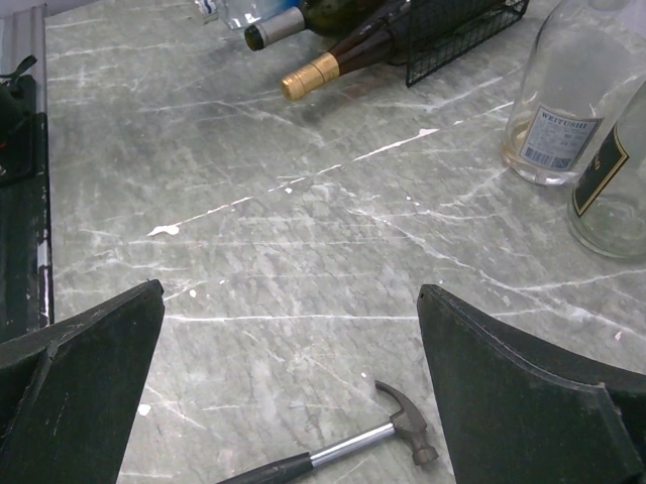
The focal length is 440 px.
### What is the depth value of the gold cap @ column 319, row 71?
approx. 47.3 centimetres

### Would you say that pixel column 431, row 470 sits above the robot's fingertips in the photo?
no

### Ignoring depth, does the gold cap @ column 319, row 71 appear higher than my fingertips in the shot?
yes

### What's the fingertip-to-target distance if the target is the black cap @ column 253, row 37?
approx. 43.8 centimetres

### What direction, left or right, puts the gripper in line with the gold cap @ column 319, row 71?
right

